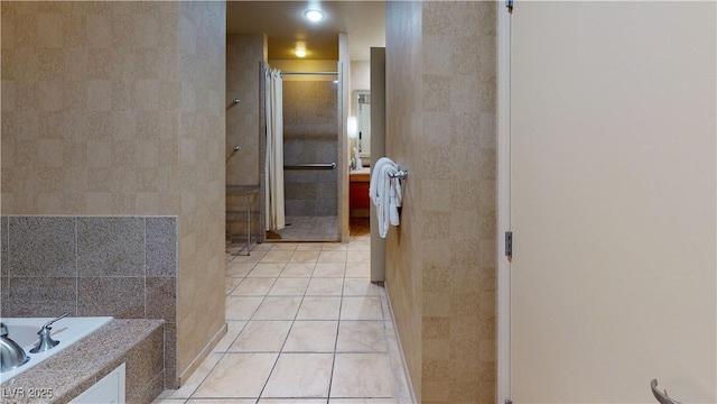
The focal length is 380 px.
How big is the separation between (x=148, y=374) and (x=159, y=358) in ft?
0.30

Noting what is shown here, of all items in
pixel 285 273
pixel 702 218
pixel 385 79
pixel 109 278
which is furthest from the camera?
pixel 285 273

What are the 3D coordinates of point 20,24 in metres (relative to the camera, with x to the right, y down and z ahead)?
(-1.53, -0.81, 1.74)

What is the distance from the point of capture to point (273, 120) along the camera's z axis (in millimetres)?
4836

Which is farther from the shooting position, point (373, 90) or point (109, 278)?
point (373, 90)

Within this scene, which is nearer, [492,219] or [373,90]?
[492,219]

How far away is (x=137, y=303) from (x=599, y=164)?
1.92 m

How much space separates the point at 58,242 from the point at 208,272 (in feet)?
2.26

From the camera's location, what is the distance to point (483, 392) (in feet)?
4.91

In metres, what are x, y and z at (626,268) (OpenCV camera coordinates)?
(0.52, 0.13, 0.75)

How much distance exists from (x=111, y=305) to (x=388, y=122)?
195cm

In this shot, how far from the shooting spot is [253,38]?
4773 mm

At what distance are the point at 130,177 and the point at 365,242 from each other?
11.4 ft

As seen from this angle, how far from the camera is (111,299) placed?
1797 millimetres

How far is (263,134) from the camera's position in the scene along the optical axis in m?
4.85

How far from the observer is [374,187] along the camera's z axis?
226cm

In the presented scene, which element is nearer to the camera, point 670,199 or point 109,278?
point 670,199

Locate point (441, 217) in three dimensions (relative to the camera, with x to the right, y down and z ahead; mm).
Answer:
(316, 57, 1455)

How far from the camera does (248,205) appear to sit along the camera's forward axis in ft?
15.3

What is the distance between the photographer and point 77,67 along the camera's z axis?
173 cm

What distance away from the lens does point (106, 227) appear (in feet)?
5.80

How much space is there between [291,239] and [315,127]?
197cm

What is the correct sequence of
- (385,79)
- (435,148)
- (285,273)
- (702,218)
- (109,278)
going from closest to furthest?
1. (702,218)
2. (435,148)
3. (109,278)
4. (385,79)
5. (285,273)
